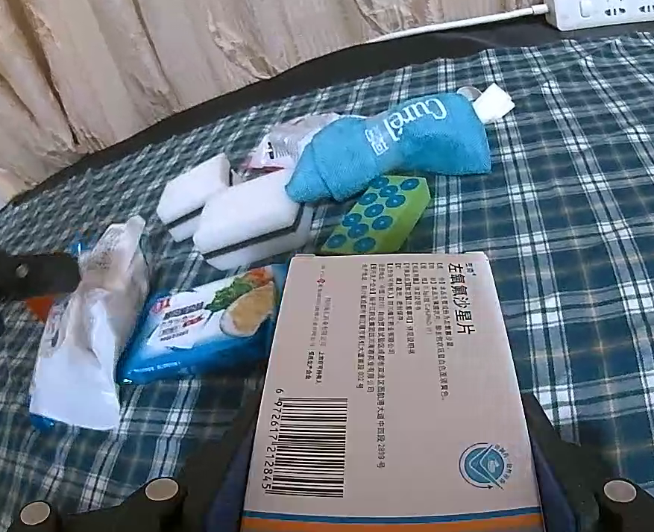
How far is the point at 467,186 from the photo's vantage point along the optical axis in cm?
23.0

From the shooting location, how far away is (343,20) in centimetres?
43.3

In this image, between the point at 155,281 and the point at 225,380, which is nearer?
the point at 225,380

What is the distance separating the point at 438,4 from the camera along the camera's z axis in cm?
40.4

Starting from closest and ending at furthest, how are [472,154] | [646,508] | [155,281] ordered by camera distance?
[646,508] → [472,154] → [155,281]

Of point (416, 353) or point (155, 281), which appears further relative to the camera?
point (155, 281)

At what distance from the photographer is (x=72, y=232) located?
416mm

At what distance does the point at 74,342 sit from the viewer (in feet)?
0.660

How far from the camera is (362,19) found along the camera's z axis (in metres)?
0.428

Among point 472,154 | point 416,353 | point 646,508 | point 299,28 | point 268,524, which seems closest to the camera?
point 646,508

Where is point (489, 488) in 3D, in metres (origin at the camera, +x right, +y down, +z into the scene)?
(0.031, 0.045, 0.080)

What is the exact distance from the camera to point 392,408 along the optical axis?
3.86 inches

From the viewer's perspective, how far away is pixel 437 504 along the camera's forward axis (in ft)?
0.261

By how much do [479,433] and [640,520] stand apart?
0.041m

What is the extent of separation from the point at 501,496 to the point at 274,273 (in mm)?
145

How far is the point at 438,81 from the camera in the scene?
34.3cm

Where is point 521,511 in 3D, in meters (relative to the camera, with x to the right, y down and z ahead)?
(0.037, 0.048, 0.074)

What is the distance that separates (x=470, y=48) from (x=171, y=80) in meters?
0.349

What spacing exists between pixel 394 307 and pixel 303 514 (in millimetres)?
59

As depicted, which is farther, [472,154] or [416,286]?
[472,154]

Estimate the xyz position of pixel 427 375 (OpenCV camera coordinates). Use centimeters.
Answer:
(2.3, 2.6, 10.3)

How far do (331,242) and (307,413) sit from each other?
12.1 centimetres

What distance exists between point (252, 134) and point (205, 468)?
13.52 inches
